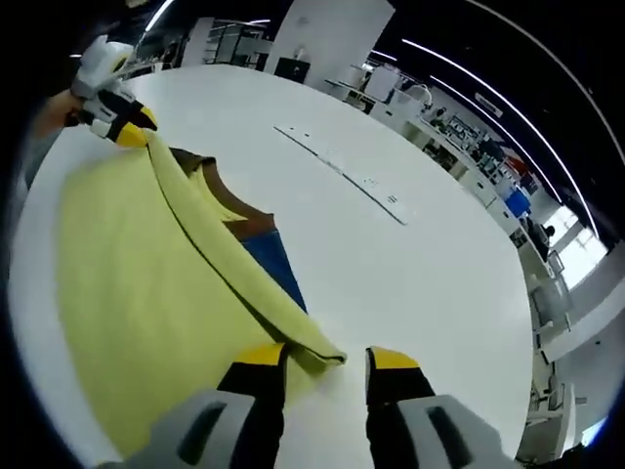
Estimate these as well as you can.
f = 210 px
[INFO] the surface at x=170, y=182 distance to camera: 0.160 m.
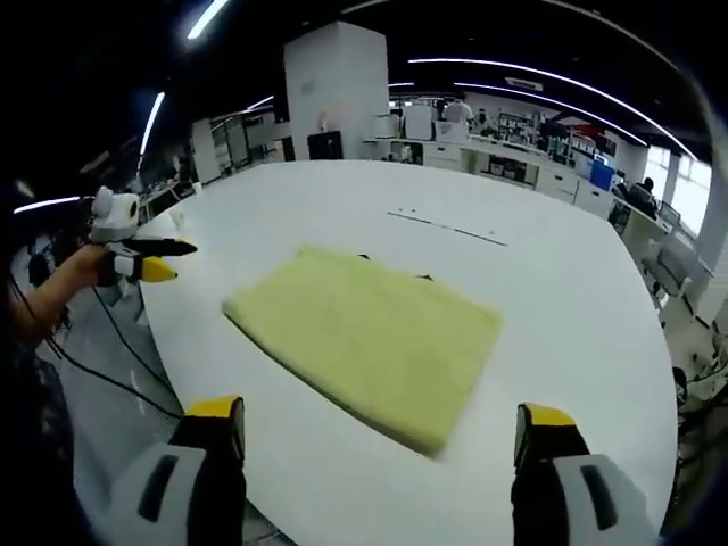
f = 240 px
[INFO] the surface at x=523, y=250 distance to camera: 0.432 m.
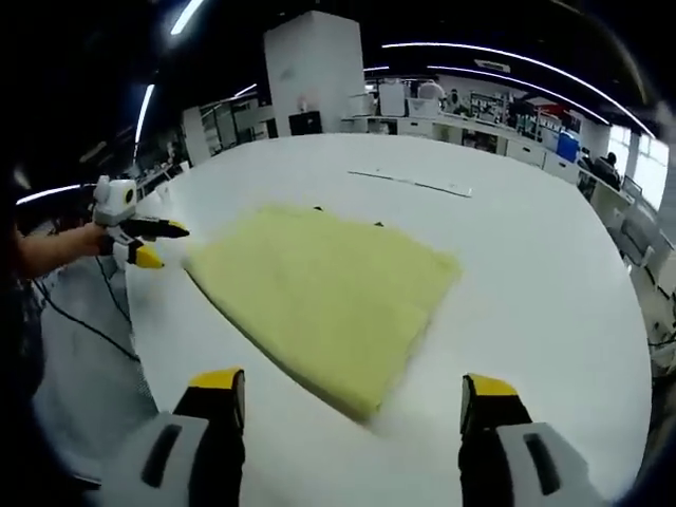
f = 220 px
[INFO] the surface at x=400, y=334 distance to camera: 0.194 m.
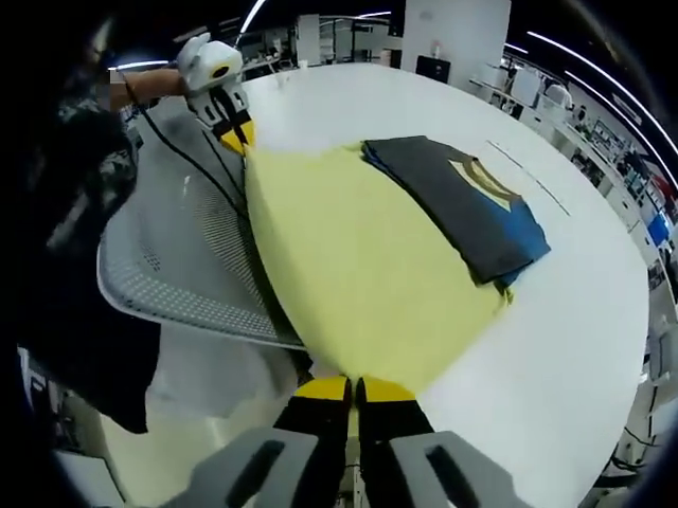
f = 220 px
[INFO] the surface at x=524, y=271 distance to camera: 0.234 m.
